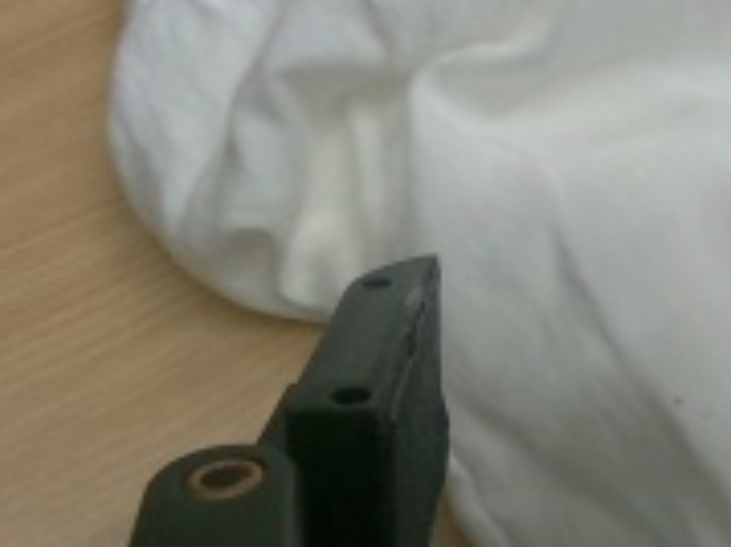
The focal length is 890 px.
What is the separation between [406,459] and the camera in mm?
82

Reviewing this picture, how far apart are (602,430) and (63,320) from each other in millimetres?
110

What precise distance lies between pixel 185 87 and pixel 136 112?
11mm

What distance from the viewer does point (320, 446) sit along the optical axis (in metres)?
0.076

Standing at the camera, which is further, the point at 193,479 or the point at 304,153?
the point at 304,153

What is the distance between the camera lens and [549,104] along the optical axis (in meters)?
0.186

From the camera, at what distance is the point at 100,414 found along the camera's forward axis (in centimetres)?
17.6

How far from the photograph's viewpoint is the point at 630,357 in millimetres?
145

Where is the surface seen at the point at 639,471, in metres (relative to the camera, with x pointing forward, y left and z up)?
(0.135, -0.044, -0.032)

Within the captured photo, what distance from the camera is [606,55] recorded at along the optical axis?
18.6cm

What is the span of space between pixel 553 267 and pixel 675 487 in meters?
0.047

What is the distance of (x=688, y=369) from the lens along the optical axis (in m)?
0.143

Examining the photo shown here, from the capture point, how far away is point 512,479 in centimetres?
14.5

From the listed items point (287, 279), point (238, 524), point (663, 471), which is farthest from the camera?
point (287, 279)

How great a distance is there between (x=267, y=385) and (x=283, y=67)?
0.060m

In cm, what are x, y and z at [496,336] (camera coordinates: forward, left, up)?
(15.8, -2.4, -1.1)

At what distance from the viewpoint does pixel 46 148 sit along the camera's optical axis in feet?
0.701

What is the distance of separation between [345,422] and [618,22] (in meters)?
0.140

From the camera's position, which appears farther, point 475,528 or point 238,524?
point 475,528

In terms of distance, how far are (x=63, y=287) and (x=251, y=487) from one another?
0.435 ft

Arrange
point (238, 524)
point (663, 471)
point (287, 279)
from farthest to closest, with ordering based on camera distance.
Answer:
1. point (287, 279)
2. point (663, 471)
3. point (238, 524)

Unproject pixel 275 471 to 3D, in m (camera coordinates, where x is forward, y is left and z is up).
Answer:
(0.073, 0.007, -0.016)

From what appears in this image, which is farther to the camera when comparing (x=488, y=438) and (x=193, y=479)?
(x=488, y=438)
